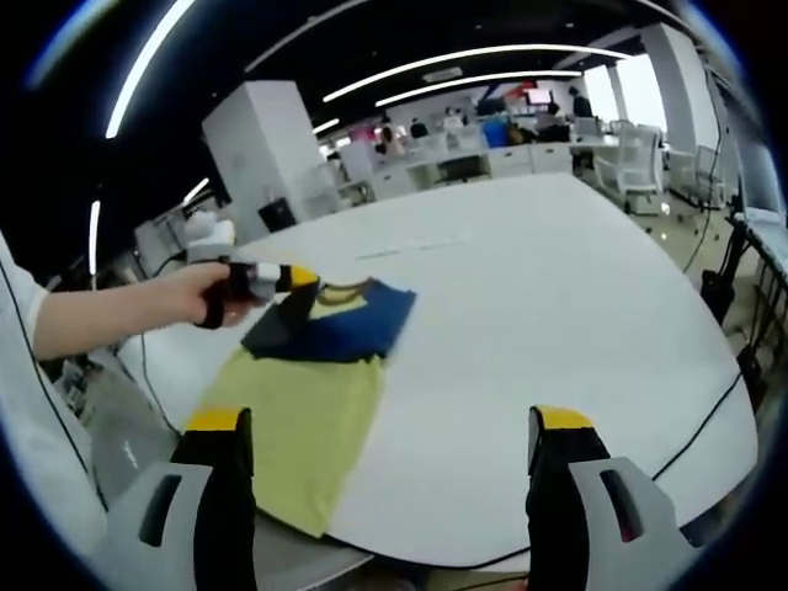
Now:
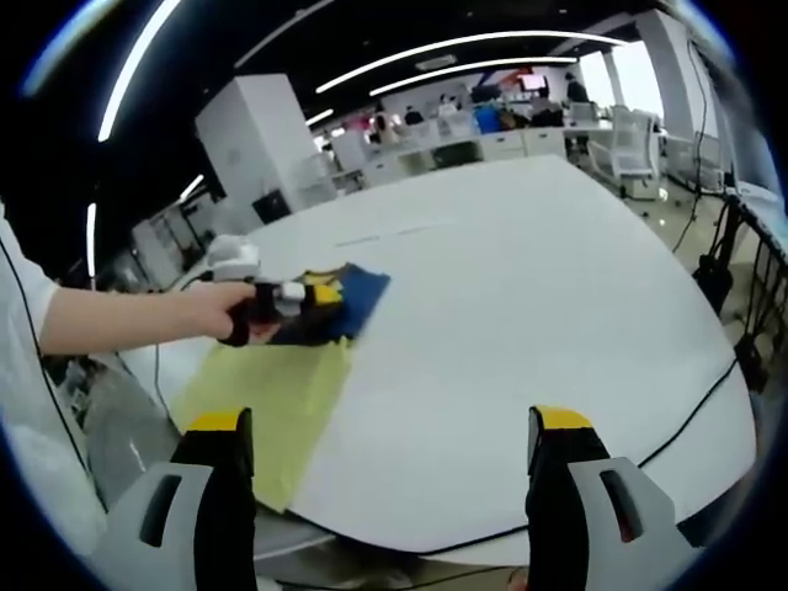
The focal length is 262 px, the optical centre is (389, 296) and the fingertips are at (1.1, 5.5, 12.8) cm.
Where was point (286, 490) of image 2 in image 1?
[322, 515]
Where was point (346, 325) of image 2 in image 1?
[376, 343]
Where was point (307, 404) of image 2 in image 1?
[340, 424]
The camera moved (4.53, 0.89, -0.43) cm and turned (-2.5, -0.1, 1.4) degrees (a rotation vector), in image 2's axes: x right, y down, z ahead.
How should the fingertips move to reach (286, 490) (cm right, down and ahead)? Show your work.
In image 1: (322, 515)
Lens distortion: too large to triangulate
Depth by eye ≈ 19.6 cm
Right of the camera ≈ -10.5 cm
Down from the camera ≈ 19.8 cm
From the fingertips = (right, down, depth) - fingertips = (-10.5, 19.8, 19.6) - (1.1, 5.5, 12.8) = (-11.6, 14.3, 6.8) cm
Is that point where the fingertips would close? no
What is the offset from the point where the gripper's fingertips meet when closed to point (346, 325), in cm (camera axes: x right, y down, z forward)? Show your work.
In image 1: (376, 343)
Lens distortion: small
With the camera's turn undone = (376, 343) rotated by (2.5, 0.1, -1.4) degrees = (378, 332)
Parallax in x = 378 - 346 = 32 px
Pixels from centre = 378 - 389 = -11 px
Depth = (focal length · move right - pixels from centre · move ahead) / parallax = (262 · 4.53 - (-11) · (-0.43)) / 32 = (1186.86 - 4.73) / 32 = 1182.13 / 32 = 36.9 cm
Right of the camera = (x - centre x) · depth / focal length = (346 - 389) · 36.9 / 262 = -6.1 cm
Down from the camera = (y - centre y) · depth / focal length = (325 - 296) · 36.9 / 262 = 4.1 cm
From the fingertips = (right, down, depth) - fingertips = (-6.1, 4.1, 36.9) - (1.1, 5.5, 12.8) = (-7.2, -1.4, 24.1) cm
Is that point where the fingertips would close? no
